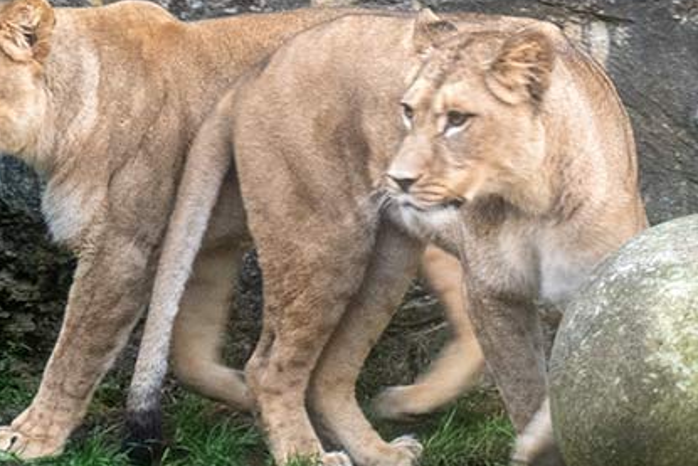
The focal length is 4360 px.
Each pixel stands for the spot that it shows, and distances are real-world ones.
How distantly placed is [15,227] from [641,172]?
2450 millimetres

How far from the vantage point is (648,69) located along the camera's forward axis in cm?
1650

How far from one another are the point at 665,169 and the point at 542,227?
2996mm

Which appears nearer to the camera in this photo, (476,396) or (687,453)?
(687,453)

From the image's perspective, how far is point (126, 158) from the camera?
15622 mm

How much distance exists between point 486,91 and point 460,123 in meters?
0.13

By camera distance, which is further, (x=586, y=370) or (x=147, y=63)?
(x=147, y=63)

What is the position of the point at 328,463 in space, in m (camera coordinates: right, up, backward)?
(-0.07, -0.80, -15.11)

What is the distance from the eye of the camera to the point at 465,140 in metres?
13.4

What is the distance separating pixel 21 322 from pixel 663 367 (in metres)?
5.75

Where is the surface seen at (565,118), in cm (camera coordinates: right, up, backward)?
(67, 36, -1356)

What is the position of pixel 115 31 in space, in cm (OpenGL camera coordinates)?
(-85, 74, -1589)

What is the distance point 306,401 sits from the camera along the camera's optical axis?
630 inches

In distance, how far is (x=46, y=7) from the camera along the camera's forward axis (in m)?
15.4

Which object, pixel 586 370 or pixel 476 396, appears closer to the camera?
pixel 586 370

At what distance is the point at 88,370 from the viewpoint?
15528 mm

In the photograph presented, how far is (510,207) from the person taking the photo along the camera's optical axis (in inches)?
538

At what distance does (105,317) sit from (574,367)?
11.7 feet

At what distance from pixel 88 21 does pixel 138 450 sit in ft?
5.77

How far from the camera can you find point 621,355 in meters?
12.0

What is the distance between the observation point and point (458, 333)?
52.6ft
